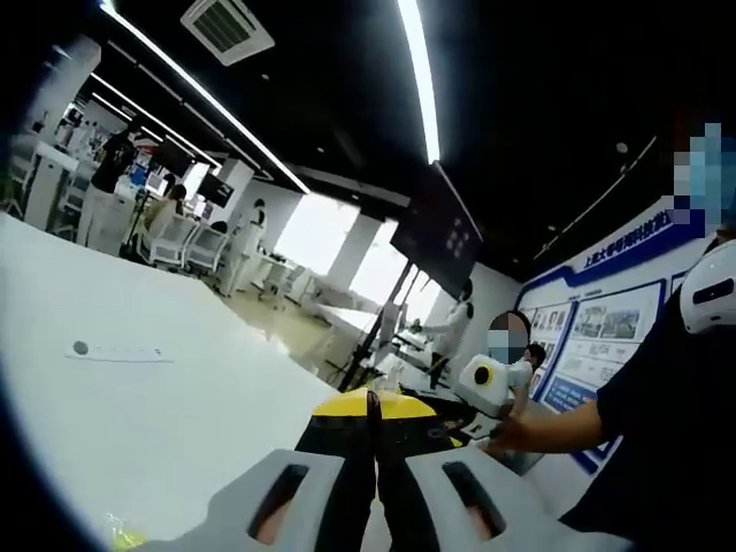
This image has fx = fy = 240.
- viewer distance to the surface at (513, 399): 0.22 m
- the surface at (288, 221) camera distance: 5.66 m
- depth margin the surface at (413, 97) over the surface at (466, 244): 0.85 m
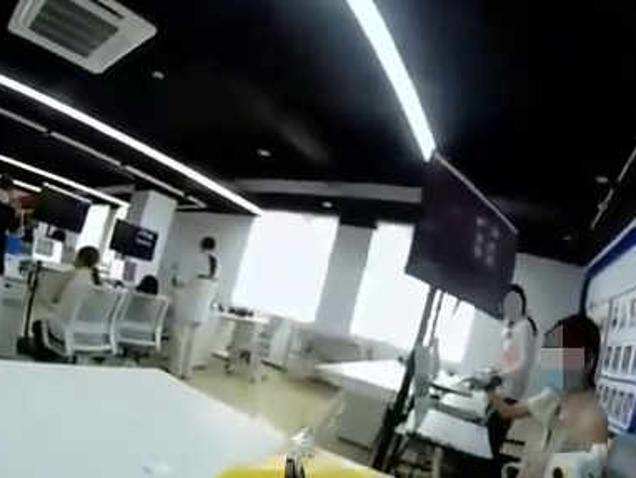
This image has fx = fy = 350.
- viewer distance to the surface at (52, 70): 2.44 m
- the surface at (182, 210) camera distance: 6.88 m
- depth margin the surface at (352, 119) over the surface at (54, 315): 1.21 m
